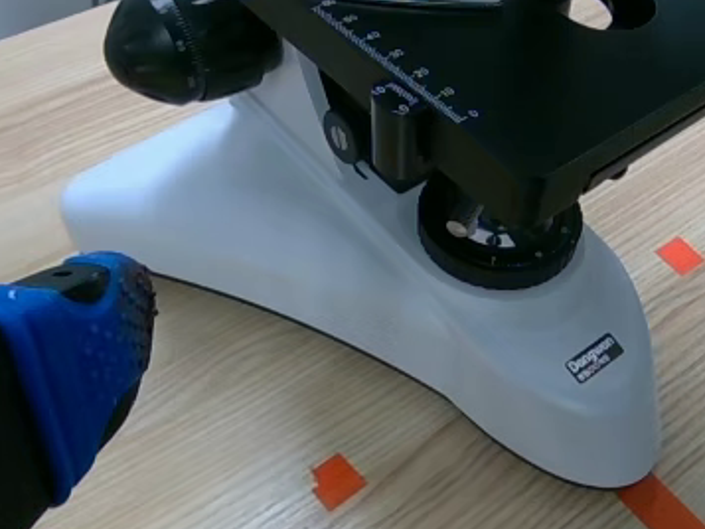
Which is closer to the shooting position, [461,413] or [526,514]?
[526,514]

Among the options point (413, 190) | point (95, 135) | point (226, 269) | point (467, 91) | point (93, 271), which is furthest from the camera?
point (95, 135)

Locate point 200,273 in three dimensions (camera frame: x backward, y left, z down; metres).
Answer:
(-0.365, 0.070, 0.004)

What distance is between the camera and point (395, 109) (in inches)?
7.69

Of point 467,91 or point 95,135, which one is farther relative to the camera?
point 95,135

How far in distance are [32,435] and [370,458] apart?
246 mm

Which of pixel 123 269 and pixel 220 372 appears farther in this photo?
pixel 220 372

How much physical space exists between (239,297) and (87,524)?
0.382 feet

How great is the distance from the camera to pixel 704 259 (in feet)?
1.297

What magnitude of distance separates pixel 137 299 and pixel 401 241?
0.671 ft

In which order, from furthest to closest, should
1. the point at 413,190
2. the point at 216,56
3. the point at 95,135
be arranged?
1. the point at 95,135
2. the point at 413,190
3. the point at 216,56

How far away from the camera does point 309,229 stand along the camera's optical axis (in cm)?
33.7

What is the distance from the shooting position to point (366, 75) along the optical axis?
213 mm

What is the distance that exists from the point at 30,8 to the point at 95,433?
152.8cm

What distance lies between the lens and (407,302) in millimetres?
309

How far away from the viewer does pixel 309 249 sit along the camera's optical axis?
33.5 cm

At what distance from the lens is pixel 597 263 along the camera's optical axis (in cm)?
30.9

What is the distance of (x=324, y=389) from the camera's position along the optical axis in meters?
0.350

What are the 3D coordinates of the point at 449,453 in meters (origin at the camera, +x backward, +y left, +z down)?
(-0.328, -0.042, 0.081)

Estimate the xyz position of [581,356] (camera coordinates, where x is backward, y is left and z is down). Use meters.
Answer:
(-0.290, -0.087, 0.035)

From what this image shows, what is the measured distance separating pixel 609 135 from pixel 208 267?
219 mm

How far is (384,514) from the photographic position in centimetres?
31.1

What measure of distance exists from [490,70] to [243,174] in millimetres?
178
